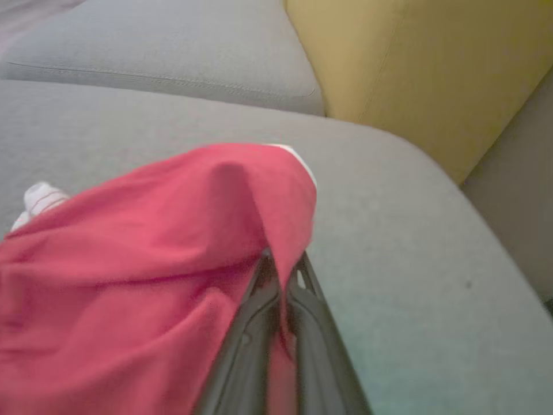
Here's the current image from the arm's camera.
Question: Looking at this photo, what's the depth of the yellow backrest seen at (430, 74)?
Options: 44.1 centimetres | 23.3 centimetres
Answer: 44.1 centimetres

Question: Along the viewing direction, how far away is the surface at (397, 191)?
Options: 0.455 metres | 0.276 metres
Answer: 0.276 metres

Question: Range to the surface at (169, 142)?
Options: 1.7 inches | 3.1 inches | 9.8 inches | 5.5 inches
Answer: 9.8 inches

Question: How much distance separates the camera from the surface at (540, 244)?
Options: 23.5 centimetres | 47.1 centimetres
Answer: 47.1 centimetres

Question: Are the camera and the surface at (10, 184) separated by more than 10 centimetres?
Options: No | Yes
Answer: Yes

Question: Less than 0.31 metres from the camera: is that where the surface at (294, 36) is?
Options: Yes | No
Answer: No

